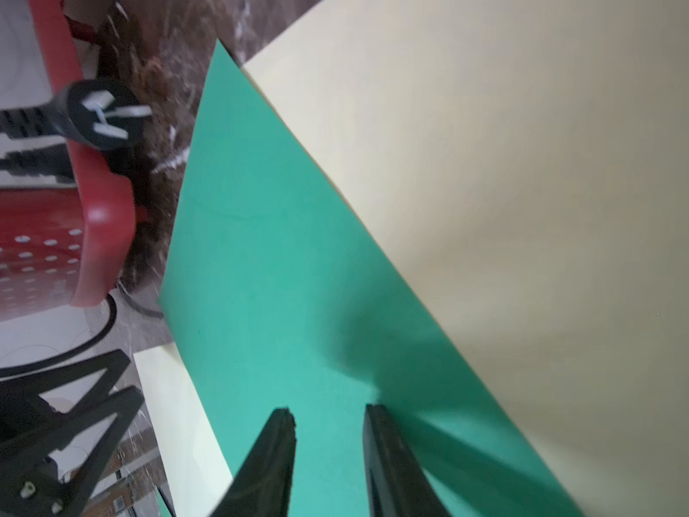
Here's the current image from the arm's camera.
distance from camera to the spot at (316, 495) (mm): 131
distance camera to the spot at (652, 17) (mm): 48
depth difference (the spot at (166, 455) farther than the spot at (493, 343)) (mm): 233
